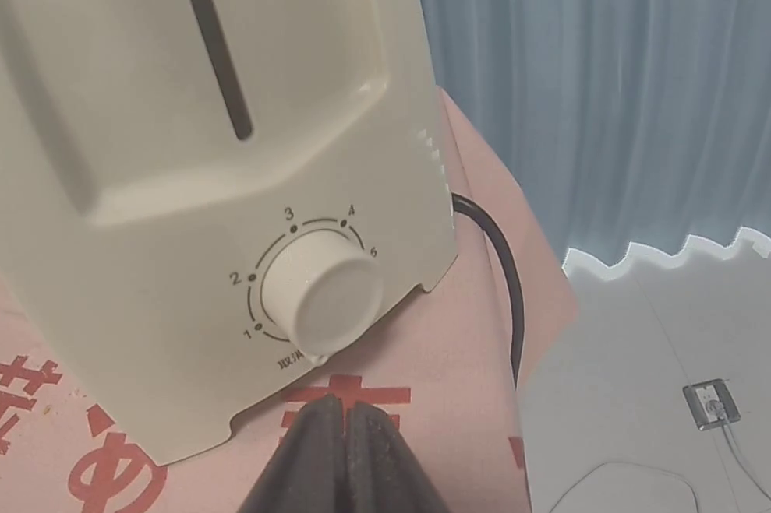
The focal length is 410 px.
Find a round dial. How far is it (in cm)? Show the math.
Position in the image: (330, 292)
Opposite edges: (280, 329), (365, 251)
Apparent size = √((365 - 280)² + (329 - 251)²) = 115 px
Real size ≈ 2.6 cm
Distance = focal length × real size / apparent size = 410 × 2.6 / 115 = 9.3 cm
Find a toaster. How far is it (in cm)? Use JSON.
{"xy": [146, 53], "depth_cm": 7.0}
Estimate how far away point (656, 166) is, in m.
0.876
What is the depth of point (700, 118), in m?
0.778
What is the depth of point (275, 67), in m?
0.087
